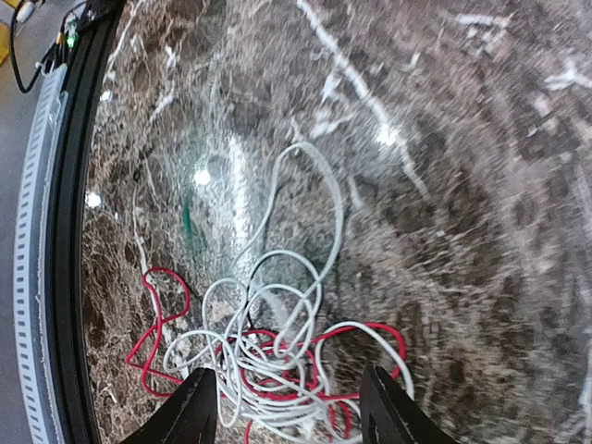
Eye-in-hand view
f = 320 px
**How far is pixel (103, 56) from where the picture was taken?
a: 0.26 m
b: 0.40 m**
a

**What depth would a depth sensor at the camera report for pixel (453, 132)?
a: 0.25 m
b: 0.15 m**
b

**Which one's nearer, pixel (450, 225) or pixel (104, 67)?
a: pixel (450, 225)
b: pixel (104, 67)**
a

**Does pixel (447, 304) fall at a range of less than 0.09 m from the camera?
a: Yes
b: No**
b

